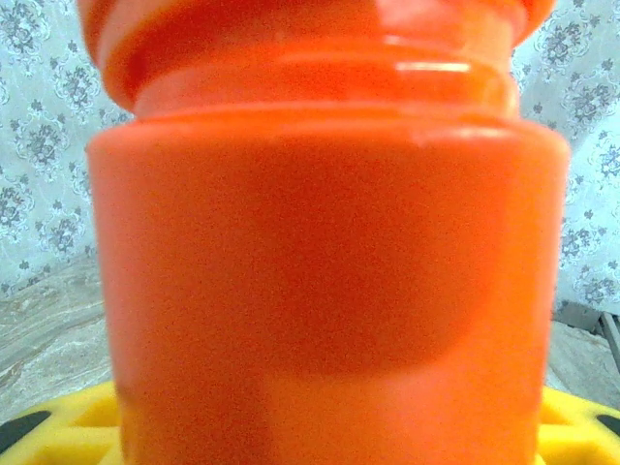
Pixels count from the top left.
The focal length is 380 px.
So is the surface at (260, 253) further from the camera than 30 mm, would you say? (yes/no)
Yes
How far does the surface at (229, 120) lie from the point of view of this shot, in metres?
Its depth is about 0.041 m.
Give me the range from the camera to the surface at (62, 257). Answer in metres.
About 0.536 m from the camera.
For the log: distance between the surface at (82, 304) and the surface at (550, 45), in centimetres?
About 68.0 cm apart.
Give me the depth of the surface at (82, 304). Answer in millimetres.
The surface at (82, 304) sits about 461 mm away.
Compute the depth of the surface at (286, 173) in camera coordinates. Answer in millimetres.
Approximately 39 mm.
